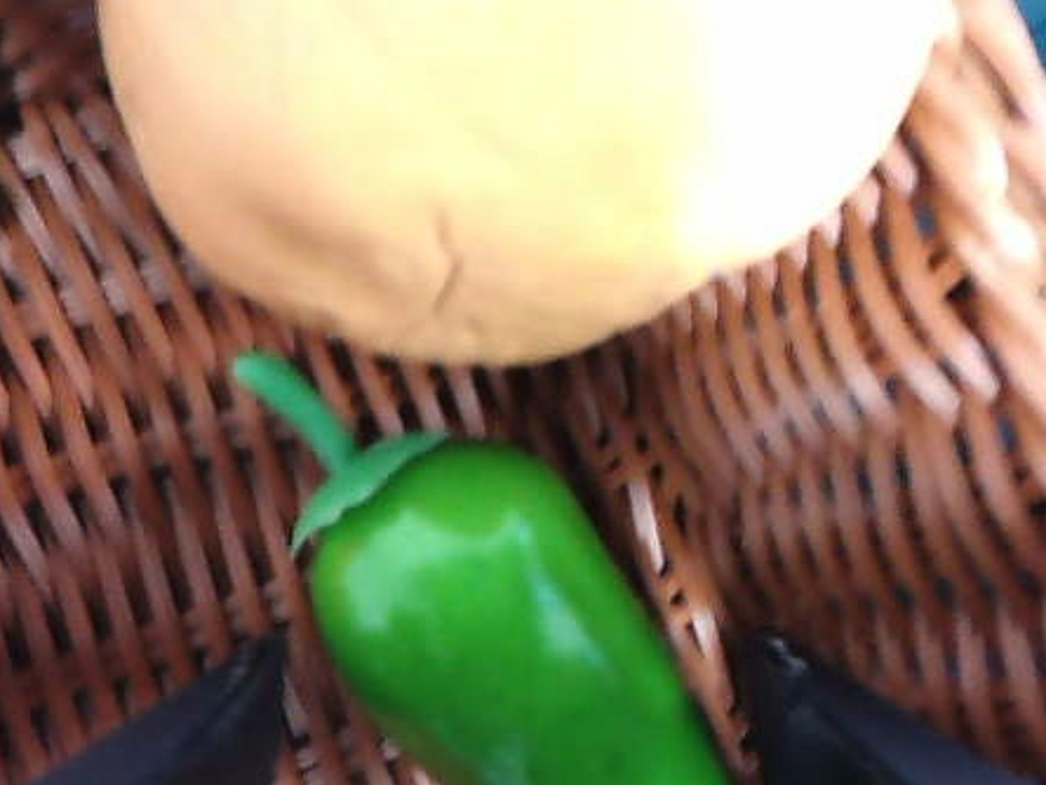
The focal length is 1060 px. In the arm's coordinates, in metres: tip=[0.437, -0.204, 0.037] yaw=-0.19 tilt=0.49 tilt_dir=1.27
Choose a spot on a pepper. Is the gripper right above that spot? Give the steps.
Pepper: pixel (537, 720)
Spot straight below the gripper: (517, 668)
Offset right in the picture ≈ 0.001 m
Offset up in the picture ≈ -0.004 m
Picture right, in the arm's axes = (cos(yaw), sin(yaw)) = (cos(-0.19), sin(-0.19)) = (0.982, -0.189)
Picture up, in the arm's axes = (-sin(yaw), cos(yaw)) = (0.189, 0.982)
Move = offset right * picture right + offset up * picture up = 0.001 * (0.982, -0.189) + (-0.004) * (0.189, 0.982) = (0.000, -0.004) m
Target = tip + move = (0.437, -0.204) + (0.000, -0.004) = (0.437, -0.208) m
Distance to move = sqrt(0.000^2 + (-0.004)^2) = 0.004 m
Lined up (within 0.02 m)? 0.004 < 0.02, so yes
